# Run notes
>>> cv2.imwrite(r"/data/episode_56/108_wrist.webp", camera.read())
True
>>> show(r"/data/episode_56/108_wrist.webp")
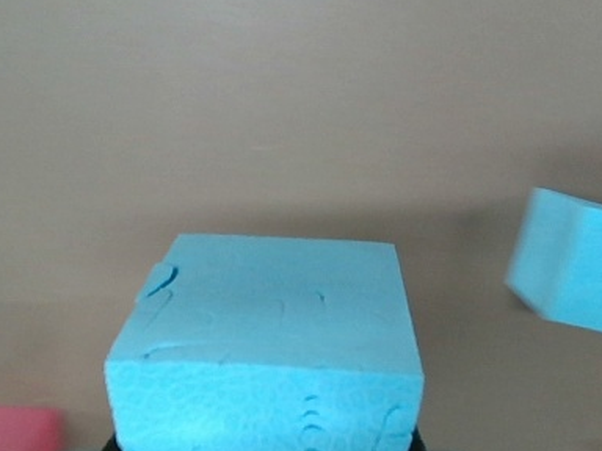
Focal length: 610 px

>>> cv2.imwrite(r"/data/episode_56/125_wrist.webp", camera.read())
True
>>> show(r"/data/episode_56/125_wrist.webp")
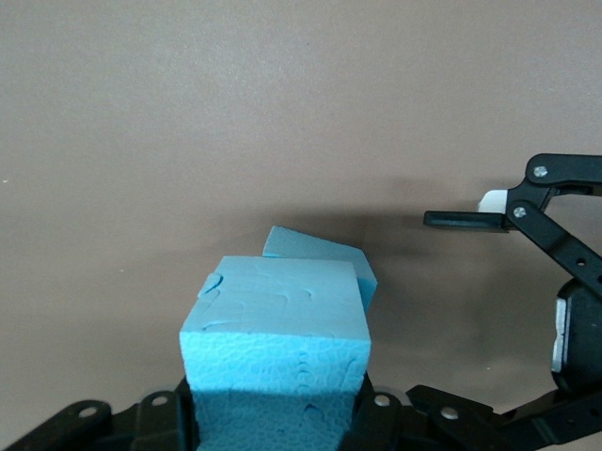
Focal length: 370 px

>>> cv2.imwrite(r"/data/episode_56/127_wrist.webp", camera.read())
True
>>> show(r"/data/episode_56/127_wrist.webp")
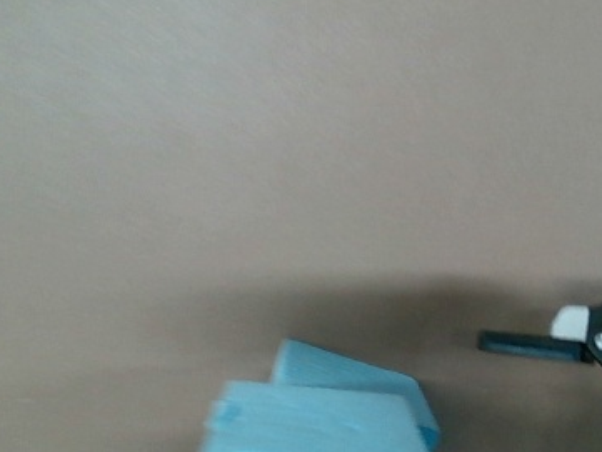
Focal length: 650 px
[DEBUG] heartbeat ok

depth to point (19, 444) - 28 centimeters
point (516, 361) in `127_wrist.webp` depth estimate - 27 centimeters
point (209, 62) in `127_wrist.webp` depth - 26 centimeters
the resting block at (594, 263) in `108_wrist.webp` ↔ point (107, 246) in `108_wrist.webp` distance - 27 centimeters
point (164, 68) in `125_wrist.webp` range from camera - 21 centimeters
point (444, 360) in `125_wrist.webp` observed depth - 25 centimeters
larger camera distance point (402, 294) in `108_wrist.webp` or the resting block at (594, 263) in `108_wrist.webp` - The resting block at (594, 263) in `108_wrist.webp`
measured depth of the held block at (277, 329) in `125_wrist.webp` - 11 centimeters
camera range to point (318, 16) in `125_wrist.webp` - 20 centimeters
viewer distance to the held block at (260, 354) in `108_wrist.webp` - 11 centimeters
